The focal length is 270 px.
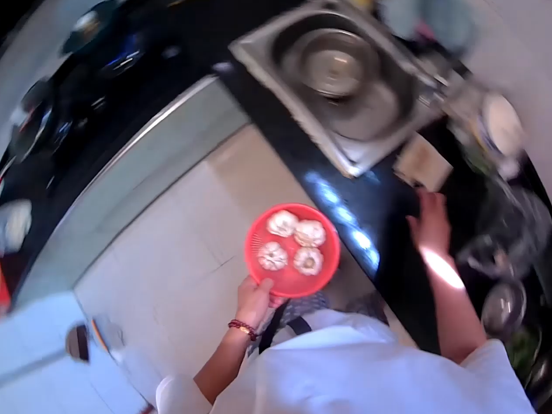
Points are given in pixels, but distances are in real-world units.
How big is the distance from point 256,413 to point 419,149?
25.73 inches

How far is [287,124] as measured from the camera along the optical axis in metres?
0.663

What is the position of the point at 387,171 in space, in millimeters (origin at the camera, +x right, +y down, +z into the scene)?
(278, -90, 627)

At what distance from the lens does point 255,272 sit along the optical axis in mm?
505

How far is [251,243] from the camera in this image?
20.15 inches

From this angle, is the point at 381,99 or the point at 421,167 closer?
the point at 421,167

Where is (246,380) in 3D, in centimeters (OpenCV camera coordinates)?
(-4.0, 21.4, 28.1)

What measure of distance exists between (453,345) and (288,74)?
2.683ft

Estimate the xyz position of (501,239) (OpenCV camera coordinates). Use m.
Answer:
(0.609, 0.084, 0.532)

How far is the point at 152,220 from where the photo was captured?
1.509 m

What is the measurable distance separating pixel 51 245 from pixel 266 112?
3.428 feet

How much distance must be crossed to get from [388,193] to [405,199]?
0.049 meters

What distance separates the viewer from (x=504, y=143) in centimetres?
43.9

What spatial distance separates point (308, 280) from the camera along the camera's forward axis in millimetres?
523

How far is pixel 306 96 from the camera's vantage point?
2.471 feet

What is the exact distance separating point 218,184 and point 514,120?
4.483 ft

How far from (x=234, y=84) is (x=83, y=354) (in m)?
1.792

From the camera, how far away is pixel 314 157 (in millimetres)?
654

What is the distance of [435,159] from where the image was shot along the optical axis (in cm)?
58.6

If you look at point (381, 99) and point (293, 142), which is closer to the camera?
point (293, 142)
